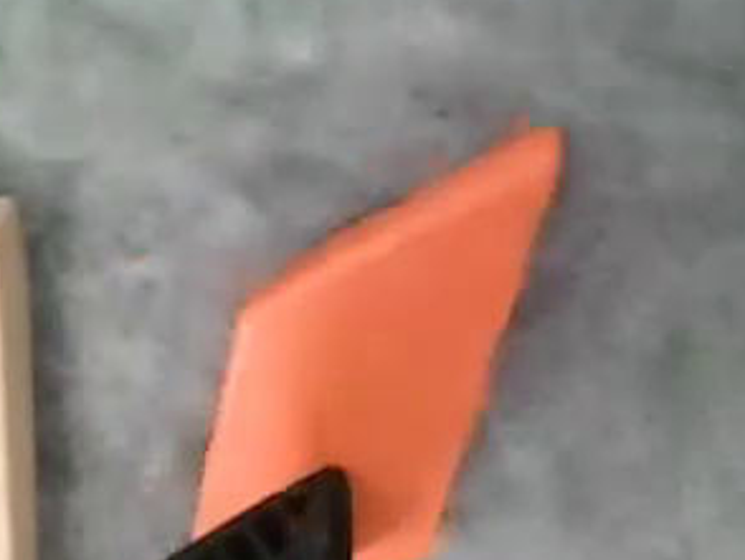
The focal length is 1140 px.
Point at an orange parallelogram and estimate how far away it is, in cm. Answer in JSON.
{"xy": [371, 368], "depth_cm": 11.3}
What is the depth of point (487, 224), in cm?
10.9
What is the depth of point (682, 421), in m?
0.124
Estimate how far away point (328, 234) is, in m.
0.116
